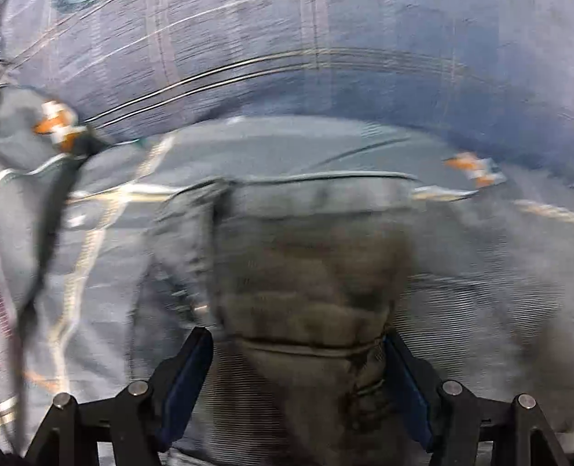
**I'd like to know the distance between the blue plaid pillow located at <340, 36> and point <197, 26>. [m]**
0.143 metres

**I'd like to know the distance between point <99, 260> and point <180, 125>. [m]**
0.180 metres

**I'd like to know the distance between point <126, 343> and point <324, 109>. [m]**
0.290 metres

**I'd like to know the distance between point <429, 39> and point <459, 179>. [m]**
0.160 metres

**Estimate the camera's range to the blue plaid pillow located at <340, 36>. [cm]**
23.0 centimetres

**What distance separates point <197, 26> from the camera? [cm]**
21.9 centimetres

